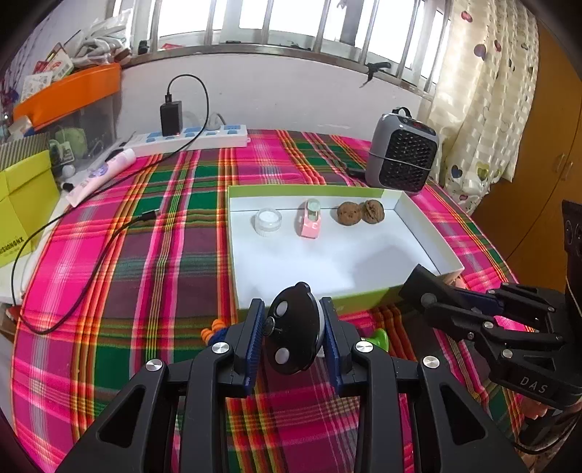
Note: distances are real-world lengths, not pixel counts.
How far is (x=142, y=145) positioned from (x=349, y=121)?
21.48 inches

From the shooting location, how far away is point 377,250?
0.798 feet

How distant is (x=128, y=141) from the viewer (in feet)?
1.086

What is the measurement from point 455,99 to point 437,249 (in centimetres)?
64.9

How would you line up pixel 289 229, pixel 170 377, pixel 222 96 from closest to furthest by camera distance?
1. pixel 170 377
2. pixel 289 229
3. pixel 222 96

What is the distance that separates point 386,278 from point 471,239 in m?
0.250

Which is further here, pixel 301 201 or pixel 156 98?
pixel 156 98

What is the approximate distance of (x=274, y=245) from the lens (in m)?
0.224

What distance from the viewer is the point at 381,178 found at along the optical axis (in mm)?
316

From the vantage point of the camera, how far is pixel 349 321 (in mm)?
177

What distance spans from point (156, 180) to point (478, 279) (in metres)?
0.498

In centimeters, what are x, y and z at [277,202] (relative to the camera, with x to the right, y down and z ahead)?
(-1.6, -5.2, 25.5)

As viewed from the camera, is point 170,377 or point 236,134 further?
point 236,134

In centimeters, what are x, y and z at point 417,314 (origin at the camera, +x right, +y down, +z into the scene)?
(12.4, 6.6, 18.9)

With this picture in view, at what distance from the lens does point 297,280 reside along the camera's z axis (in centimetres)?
19.9

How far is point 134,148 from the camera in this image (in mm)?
318

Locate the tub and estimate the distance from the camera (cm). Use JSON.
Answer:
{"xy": [268, 220], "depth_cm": 22.3}

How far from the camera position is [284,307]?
110 millimetres
